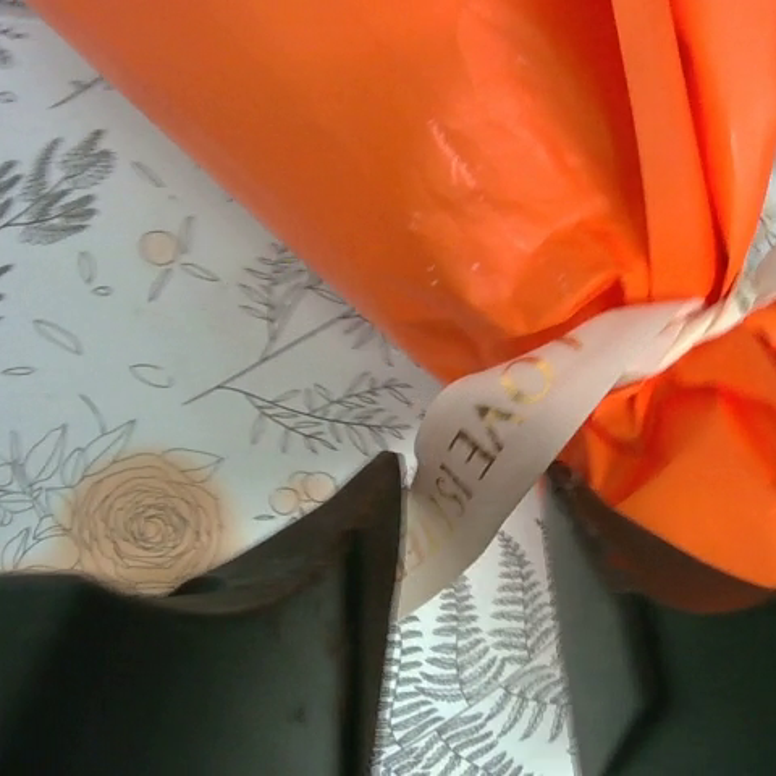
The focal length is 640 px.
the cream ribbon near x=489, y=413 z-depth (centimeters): 12.5
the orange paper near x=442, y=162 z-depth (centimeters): 12.1
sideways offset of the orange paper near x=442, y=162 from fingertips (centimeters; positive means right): -0.6
